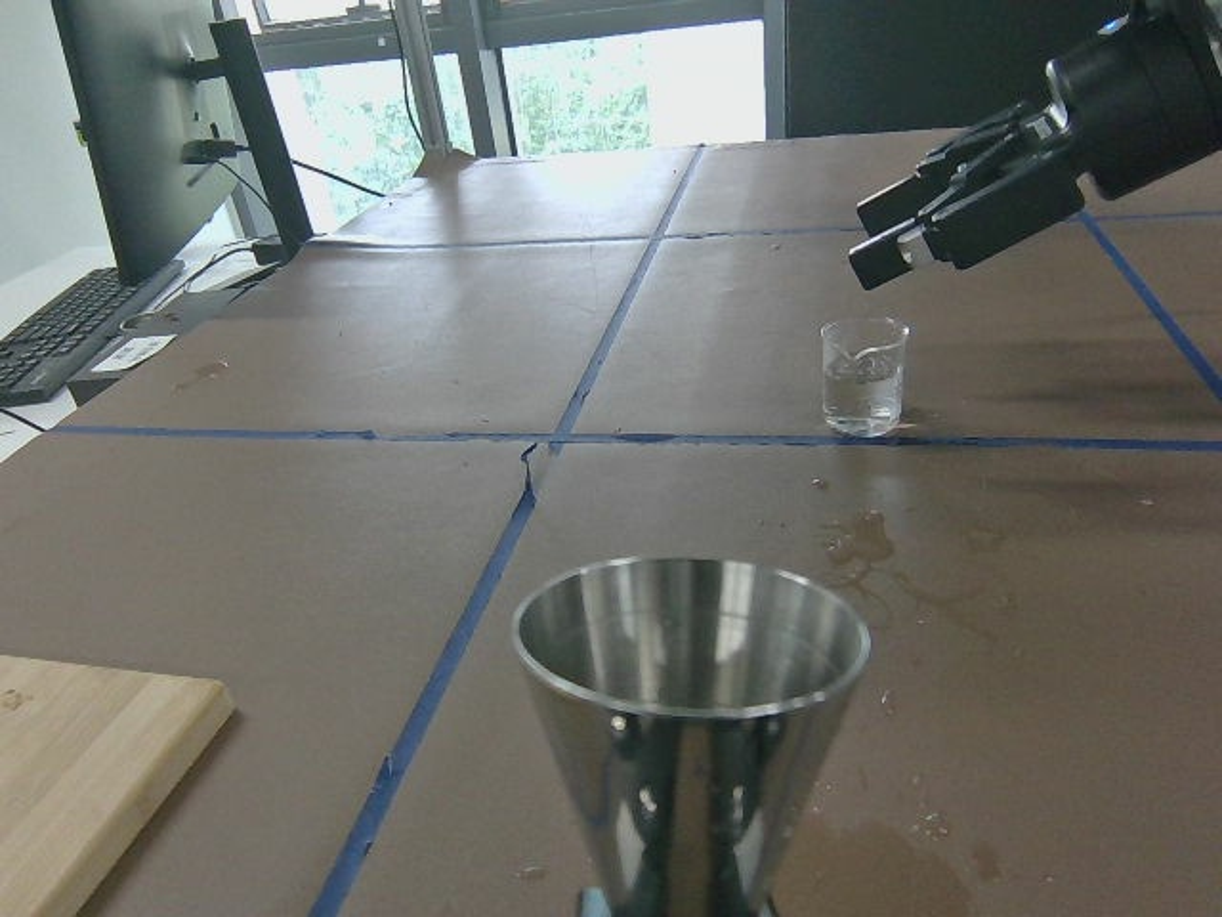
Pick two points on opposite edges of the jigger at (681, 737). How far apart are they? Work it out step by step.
Physical size ≈ 5.8 cm
Endpoints: (548, 737), (831, 737)
Size in the image = 831 - 548 = 283 px
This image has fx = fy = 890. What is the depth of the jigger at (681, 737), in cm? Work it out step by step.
Depth = focal length × physical size / size in the image = 890 × 5.8 / 283 = 18.2 cm
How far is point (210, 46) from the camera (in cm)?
105.8
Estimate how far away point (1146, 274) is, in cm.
68.9
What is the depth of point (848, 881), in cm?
29.4
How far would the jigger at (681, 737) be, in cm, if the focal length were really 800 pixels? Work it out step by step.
Depth = focal length × physical size / size in the image = 800 × 5.8 / 283 = 16.4 cm
